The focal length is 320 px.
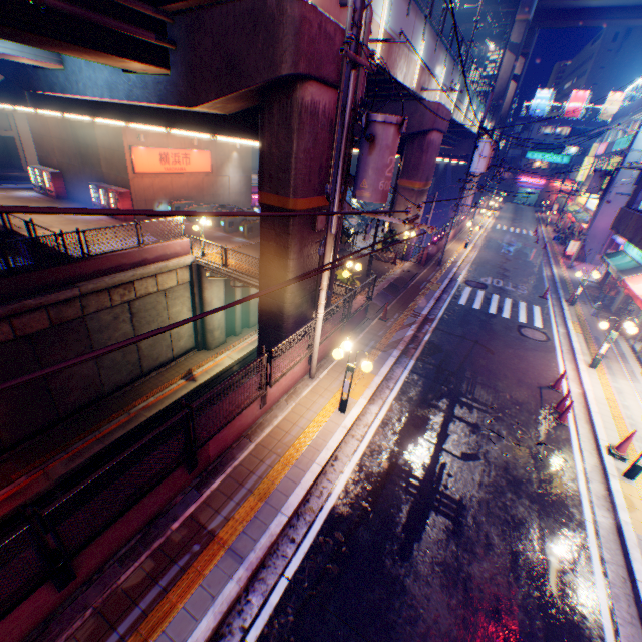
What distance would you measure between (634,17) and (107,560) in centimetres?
6889

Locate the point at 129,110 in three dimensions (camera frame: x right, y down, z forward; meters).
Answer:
(-7.38, -8.11, 12.39)

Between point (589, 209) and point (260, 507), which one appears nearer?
point (260, 507)

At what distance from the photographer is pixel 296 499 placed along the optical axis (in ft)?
22.3

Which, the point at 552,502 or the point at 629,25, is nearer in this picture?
the point at 552,502

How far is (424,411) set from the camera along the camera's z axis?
32.3 feet

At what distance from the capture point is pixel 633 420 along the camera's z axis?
33.8 feet

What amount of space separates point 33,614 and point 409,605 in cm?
576

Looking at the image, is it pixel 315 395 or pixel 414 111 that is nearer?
pixel 315 395

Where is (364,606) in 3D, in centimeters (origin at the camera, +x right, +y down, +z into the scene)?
(75, 489, 550)

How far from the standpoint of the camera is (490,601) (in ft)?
19.0

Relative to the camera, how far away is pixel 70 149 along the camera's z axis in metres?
23.8

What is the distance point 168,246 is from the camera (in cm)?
1672

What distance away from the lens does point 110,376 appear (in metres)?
16.2

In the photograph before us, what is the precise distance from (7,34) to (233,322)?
1668 cm

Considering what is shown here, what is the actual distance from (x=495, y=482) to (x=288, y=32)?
38.2ft

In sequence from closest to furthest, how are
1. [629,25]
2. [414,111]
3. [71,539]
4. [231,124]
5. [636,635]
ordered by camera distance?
[71,539] < [636,635] < [231,124] < [414,111] < [629,25]

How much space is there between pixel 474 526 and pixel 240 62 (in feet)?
39.7

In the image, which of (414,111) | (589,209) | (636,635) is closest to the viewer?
(636,635)

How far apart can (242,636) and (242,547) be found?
3.91 ft

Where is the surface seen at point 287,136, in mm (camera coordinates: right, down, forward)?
(-904, -4950, 8633)

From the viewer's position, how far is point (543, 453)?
894cm

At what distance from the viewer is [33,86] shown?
1247cm
